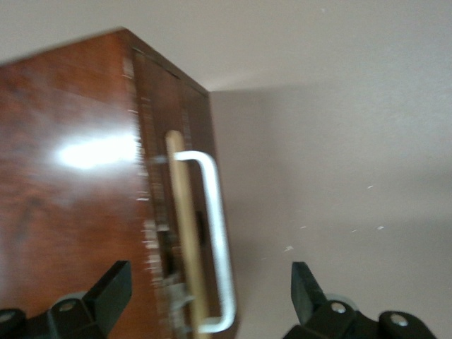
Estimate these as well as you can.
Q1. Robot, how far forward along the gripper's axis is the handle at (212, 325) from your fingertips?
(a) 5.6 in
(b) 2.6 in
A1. b

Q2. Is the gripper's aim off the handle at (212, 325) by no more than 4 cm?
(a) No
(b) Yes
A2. a

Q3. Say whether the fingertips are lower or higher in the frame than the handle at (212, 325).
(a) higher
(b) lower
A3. a

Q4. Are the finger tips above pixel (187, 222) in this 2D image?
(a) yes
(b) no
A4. b

